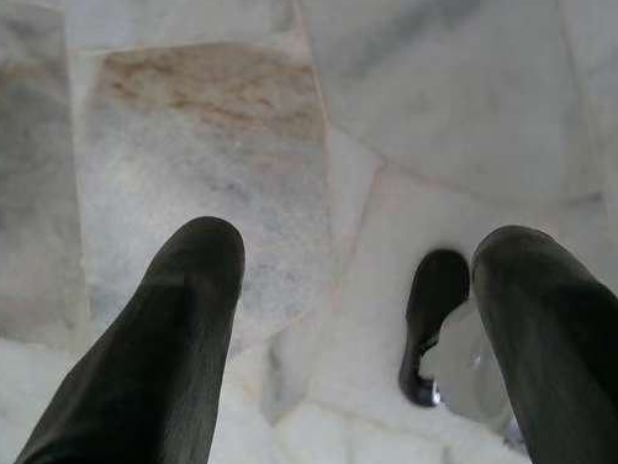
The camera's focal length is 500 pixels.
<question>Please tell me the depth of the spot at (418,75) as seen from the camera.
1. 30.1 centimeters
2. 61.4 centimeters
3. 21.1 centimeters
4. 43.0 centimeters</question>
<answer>2</answer>
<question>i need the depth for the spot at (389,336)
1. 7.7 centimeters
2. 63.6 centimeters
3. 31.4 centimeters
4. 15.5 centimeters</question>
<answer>2</answer>
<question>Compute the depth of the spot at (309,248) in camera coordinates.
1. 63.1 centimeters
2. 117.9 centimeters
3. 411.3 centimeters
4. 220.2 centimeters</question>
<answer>1</answer>
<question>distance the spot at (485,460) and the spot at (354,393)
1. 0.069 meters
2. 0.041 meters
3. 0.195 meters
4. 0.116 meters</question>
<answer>3</answer>
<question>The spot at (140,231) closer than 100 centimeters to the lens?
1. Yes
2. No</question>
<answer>1</answer>
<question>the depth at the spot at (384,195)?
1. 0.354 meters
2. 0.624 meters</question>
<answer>2</answer>
